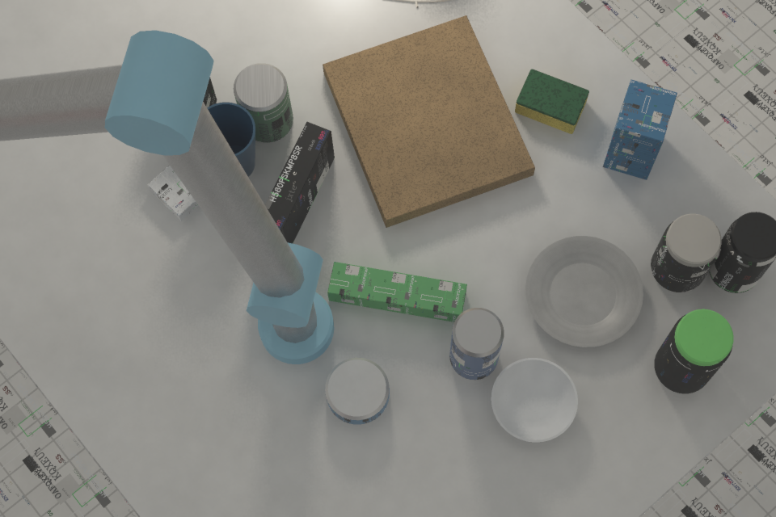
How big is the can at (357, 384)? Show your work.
Actual size ~ 8.8 cm
Endpoints: (357, 358), (357, 424)
Apparent size = 424 - 358 = 66 px
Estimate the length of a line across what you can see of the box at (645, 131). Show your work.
Actual size ~ 6.6 cm
Endpoints: (616, 122), (664, 137)
Apparent size = sqrt((664 - 616)**2 + (137 - 122)**2) = 50 px
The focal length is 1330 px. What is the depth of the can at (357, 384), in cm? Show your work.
Depth = focal length * actual size / apparent size = 1330 * 8.8 / 66 = 177.3 cm
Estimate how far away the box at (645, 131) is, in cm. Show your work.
Depth = focal length * actual size / apparent size = 1330 * 6.6 / 50 = 175.6 cm
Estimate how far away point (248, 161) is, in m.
1.846
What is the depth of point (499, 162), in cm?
187.2
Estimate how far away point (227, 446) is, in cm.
177.2
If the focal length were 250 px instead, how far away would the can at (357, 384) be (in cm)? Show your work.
Depth = focal length * actual size / apparent size = 250 * 8.8 / 66 = 33.3 cm
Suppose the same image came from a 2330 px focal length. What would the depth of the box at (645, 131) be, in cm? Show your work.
Depth = focal length * actual size / apparent size = 2330 * 6.6 / 50 = 307.6 cm
